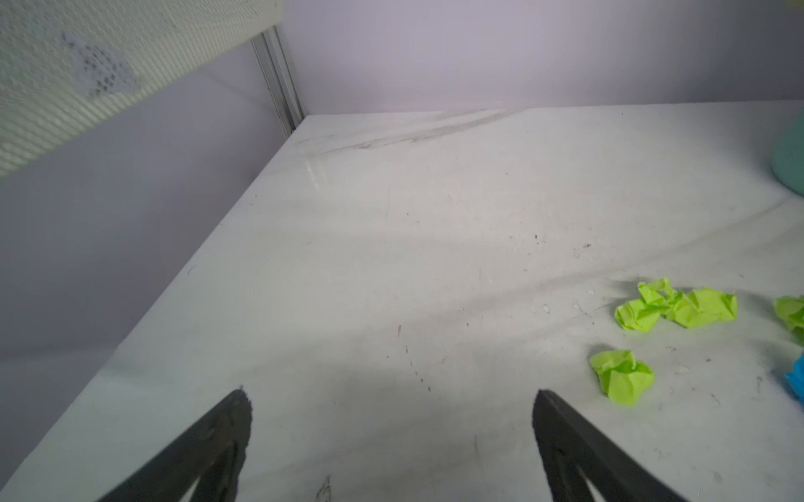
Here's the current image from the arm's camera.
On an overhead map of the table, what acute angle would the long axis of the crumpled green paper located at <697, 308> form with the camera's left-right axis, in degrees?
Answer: 5
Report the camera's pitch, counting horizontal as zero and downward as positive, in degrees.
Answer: 47
